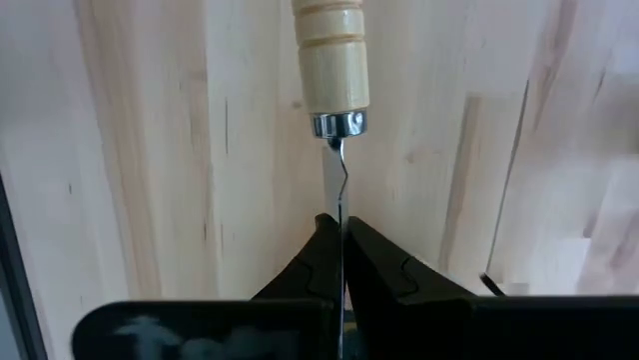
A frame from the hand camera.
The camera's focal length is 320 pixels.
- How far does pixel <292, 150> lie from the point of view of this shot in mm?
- 226 mm.
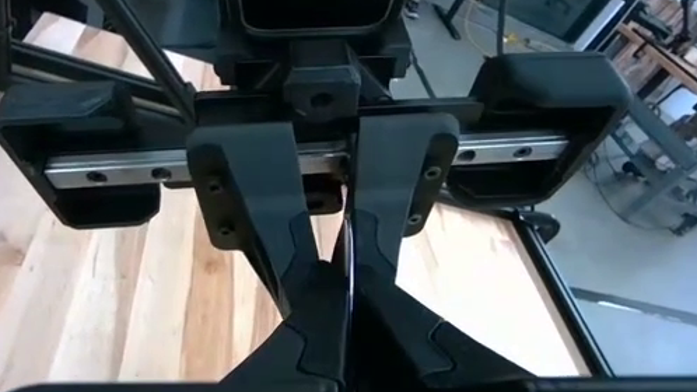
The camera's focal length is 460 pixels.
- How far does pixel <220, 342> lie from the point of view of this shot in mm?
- 378 mm.
